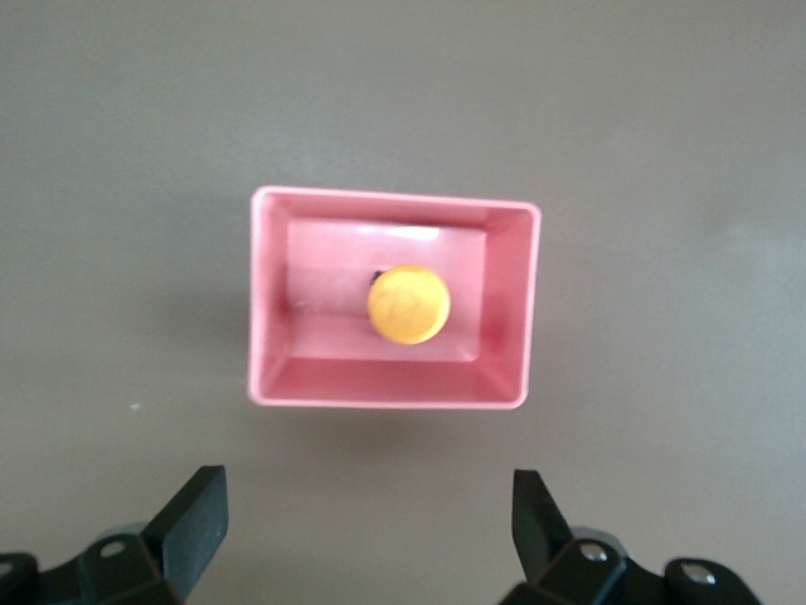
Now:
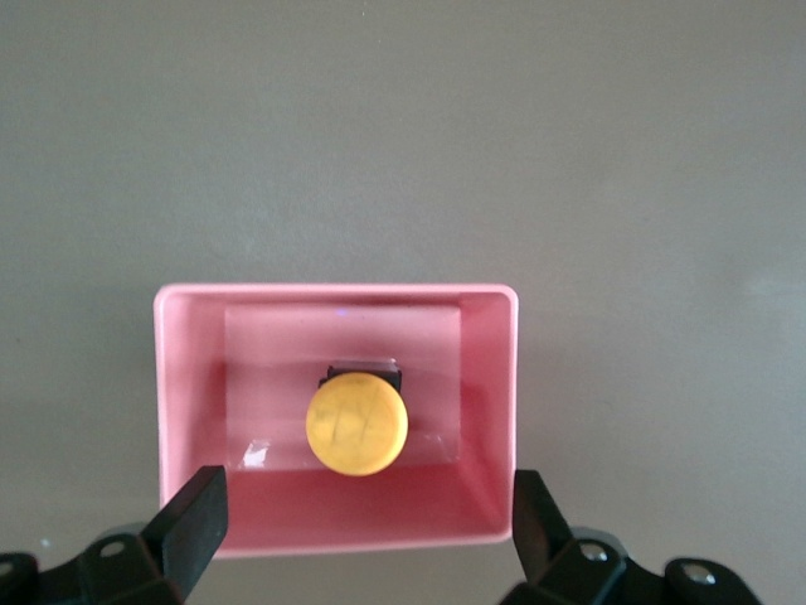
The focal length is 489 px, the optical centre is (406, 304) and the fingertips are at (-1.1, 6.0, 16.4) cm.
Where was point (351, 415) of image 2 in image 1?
[406, 295]
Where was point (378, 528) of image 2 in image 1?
[415, 395]
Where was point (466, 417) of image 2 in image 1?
[486, 321]
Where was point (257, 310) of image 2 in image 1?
[317, 223]
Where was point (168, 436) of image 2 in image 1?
[258, 310]
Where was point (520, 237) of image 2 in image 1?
[540, 174]
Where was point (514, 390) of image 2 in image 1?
[531, 290]
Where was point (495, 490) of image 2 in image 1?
[511, 373]
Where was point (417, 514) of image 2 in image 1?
[446, 389]
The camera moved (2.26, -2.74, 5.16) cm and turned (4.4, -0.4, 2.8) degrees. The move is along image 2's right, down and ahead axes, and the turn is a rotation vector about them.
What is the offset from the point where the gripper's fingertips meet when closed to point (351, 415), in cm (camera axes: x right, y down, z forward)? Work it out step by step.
Same point in image 1: (406, 295)
Lens distortion: small
Without the rotation = (406, 295) rotated by (-4.4, 0.4, -2.8) degrees = (410, 332)
Disparity in y = 332 - 415 = -83 px
Pixels from centre = 332 - 304 = 28 px
Depth = (focal length * move down - pixels from centre * move ahead) / disparity = (489 * (-2.74) - 28 * 5.16) / (-83) = (-1339.86 - 144.48) / (-83) = -1484.34 / (-83) = 17.9 cm
Right of the camera = (x - centre x) * depth / focal length = (351 - 406) * 17.9 / 489 = -2.0 cm
Down from the camera = (y - centre y) * depth / focal length = (415 - 304) * 17.9 / 489 = 4.1 cm
From the fingertips = (right, down, depth) - fingertips = (-2.0, 4.1, 17.9) - (-1.1, 6.0, 16.4) = (-0.9, -1.9, 1.5) cm
Between the fingers? no
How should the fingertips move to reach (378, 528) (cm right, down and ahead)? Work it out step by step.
Same point in image 1: (415, 395)
Lens distortion: small
Without the rotation = (415, 395) rotated by (-4.4, 0.4, -2.8) degrees = (424, 434)
Disparity in y = 434 - 528 = -94 px
Pixels from centre = 434 - 304 = 130 px
Depth = (focal length * move down - pixels from centre * move ahead) / disparity = (489 * (-2.74) - 130 * 5.16) / (-94) = (-1339.86 - 670.8) / (-94) = -2010.66 / (-94) = 21.4 cm
Right of the camera = (x - centre x) * depth / focal length = (378 - 406) * 21.4 / 489 = -1.2 cm
Down from the camera = (y - centre y) * depth / focal length = (528 - 304) * 21.4 / 489 = 9.8 cm
From the fingertips = (right, down, depth) - fingertips = (-1.2, 9.8, 21.4) - (-1.1, 6.0, 16.4) = (-0.1, 3.8, 5.0) cm
Between the fingers? no
